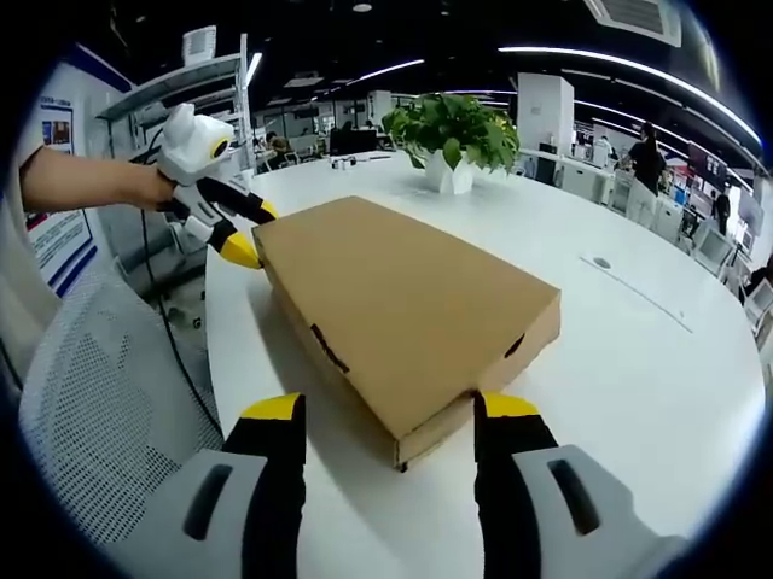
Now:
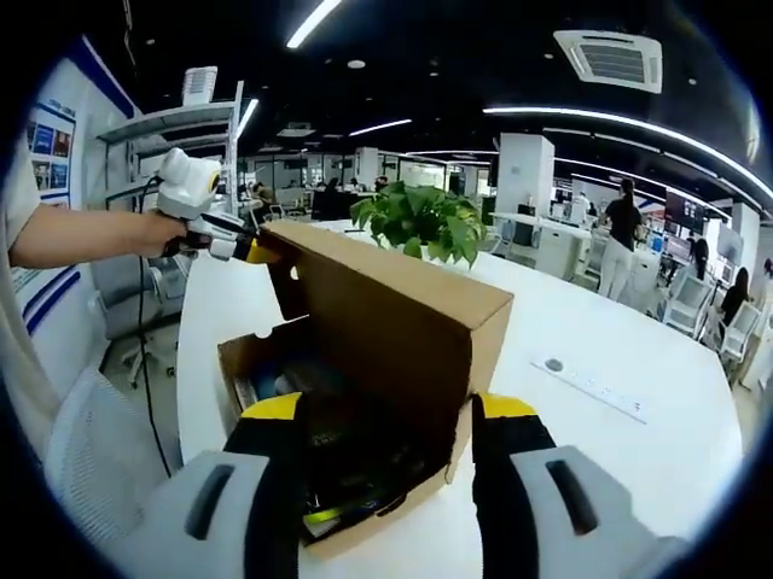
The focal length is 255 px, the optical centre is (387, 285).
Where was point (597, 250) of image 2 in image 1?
[621, 191]
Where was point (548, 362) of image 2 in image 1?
[597, 259]
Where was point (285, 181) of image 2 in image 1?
[297, 130]
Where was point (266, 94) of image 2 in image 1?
[269, 47]
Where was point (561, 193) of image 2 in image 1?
[582, 136]
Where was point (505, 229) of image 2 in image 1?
[527, 167]
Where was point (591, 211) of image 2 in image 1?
[613, 156]
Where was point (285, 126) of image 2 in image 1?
[292, 76]
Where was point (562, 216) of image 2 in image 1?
[584, 157]
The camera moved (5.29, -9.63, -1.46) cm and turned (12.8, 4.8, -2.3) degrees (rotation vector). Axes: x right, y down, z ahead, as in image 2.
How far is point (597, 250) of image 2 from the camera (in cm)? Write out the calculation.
Same point in image 1: (621, 191)
Lens distortion: too large to triangulate
Depth by eye ≈ 208.4 cm
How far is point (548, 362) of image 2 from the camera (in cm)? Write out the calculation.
Same point in image 1: (597, 259)
Lens distortion: too large to triangulate
Depth by eye ≈ 41.1 cm
